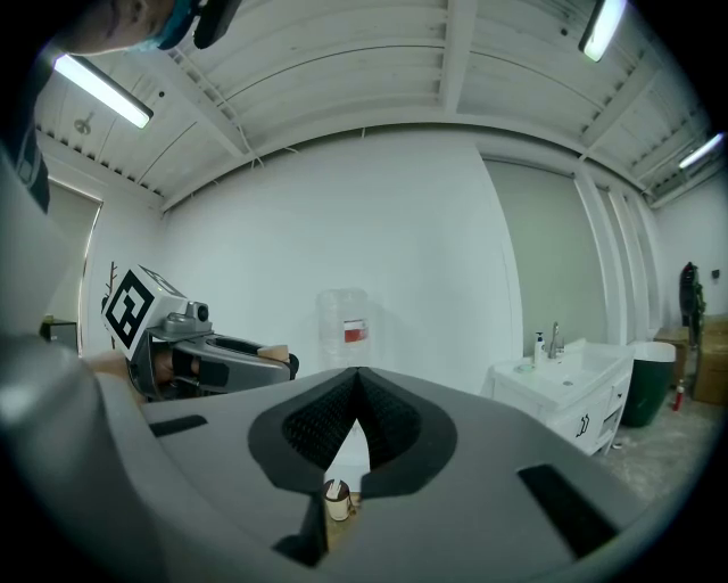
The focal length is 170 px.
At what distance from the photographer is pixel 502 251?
0.94 meters

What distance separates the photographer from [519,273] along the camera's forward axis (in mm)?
1016

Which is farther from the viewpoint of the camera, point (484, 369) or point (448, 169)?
point (448, 169)

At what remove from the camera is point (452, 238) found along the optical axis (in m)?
1.01

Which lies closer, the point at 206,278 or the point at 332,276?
the point at 332,276

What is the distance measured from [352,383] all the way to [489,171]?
1933 mm

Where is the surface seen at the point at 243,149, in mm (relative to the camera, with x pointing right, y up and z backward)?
(-1125, 1304, -1188)

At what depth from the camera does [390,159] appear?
115.9cm

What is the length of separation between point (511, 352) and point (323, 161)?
201.2 centimetres

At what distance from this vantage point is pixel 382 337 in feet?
3.29

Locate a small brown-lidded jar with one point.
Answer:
(336, 501)

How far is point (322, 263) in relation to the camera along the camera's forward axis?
1.13 meters

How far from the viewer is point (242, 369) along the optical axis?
0.11 m

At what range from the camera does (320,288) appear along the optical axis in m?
1.11

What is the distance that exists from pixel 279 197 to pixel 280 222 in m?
0.26

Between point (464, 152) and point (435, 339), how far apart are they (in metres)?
1.49

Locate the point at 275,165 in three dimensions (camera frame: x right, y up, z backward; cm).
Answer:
(-83.0, 116.5, -136.1)

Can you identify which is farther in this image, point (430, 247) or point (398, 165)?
point (398, 165)
